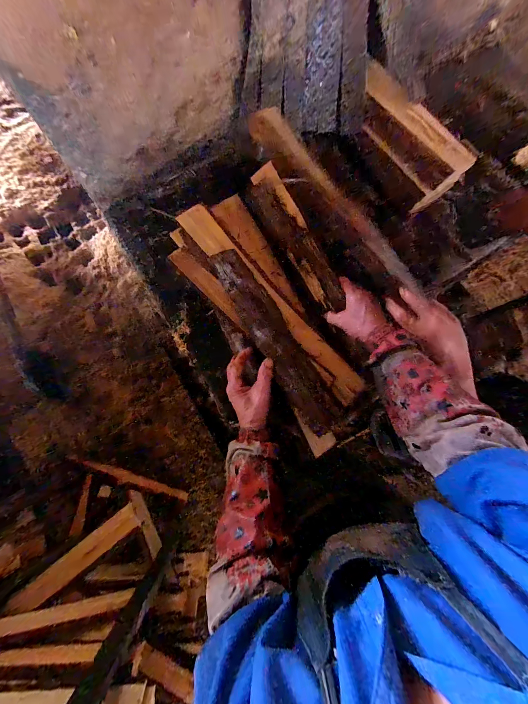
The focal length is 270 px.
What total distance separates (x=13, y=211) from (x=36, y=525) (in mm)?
1605

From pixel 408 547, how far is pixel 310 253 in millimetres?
487

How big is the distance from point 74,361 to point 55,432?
33.5 centimetres

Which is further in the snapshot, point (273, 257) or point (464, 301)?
point (464, 301)

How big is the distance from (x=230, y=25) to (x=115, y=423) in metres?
1.39

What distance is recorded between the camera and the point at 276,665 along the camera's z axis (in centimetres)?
21.0

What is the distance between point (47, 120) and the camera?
40.1 centimetres

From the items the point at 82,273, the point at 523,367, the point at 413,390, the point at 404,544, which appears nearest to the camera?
the point at 404,544

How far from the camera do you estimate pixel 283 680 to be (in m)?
0.20

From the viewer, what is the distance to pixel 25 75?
35.3 cm

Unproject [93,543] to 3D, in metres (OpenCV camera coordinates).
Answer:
(-0.572, 0.644, 0.899)

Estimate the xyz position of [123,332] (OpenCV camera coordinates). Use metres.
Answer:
(-0.725, -0.099, 1.383)

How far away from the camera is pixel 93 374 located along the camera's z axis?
1.31m

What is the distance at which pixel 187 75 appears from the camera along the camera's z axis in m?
0.46

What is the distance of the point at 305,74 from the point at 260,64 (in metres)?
0.09

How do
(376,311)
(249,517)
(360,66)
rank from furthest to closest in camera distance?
(360,66) → (376,311) → (249,517)

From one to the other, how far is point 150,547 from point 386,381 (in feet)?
3.45

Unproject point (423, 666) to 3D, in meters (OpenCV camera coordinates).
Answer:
(0.099, 0.197, 0.168)

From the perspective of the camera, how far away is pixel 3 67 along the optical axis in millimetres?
340

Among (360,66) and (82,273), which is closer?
(360,66)

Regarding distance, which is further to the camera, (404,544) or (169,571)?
(169,571)

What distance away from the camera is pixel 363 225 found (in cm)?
46.0

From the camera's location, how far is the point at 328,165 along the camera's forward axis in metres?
0.63
